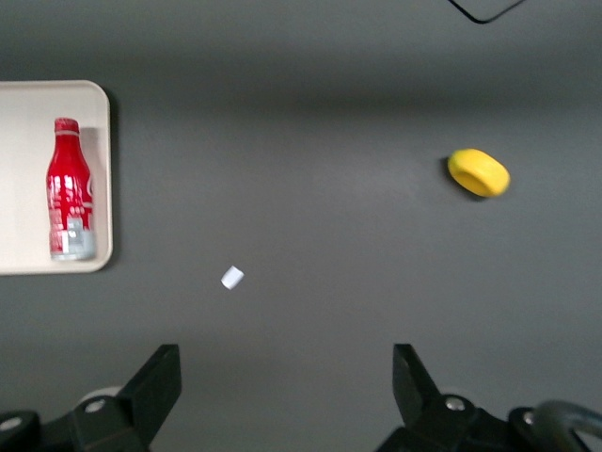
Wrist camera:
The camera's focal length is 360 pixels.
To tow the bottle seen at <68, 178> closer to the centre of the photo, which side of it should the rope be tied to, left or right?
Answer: right
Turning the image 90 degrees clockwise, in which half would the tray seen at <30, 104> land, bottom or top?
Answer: top
